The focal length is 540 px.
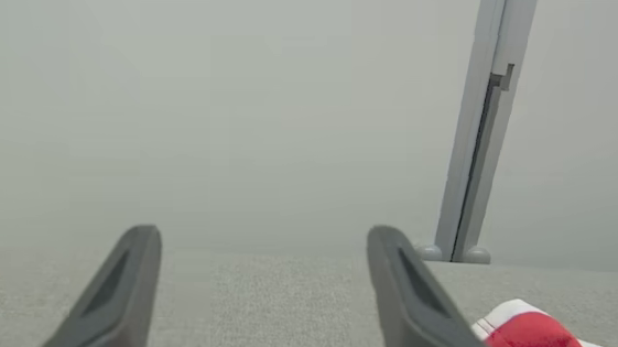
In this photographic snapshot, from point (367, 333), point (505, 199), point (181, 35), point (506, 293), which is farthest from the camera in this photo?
point (505, 199)

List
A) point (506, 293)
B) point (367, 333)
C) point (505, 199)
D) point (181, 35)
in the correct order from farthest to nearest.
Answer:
point (505, 199)
point (181, 35)
point (506, 293)
point (367, 333)

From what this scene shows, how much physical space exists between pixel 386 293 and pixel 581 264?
2.711 feet

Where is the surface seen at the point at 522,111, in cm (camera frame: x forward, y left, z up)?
(72.9, -27.9, 7.9)

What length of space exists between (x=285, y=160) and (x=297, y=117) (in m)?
0.062

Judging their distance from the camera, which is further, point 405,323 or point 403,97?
point 403,97

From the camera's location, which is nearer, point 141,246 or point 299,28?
point 141,246

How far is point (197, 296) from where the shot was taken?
0.390 metres

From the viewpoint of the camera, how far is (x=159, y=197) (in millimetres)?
748

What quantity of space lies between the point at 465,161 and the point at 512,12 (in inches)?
7.71

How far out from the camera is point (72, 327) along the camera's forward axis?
0.250ft

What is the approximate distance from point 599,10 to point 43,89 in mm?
707

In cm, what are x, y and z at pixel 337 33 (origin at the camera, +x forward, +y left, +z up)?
(68.2, -3.4, 17.1)

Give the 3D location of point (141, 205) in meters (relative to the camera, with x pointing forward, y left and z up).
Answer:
(0.751, 0.237, -0.046)

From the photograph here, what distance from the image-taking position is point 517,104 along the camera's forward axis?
0.726m

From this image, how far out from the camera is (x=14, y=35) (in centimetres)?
66.8

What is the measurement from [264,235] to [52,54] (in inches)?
14.51

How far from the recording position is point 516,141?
2.439ft

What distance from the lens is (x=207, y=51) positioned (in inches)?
26.91

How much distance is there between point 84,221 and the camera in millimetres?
756

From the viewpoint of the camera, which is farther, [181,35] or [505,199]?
[505,199]

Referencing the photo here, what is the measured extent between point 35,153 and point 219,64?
0.284m

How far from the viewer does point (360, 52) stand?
2.271 feet
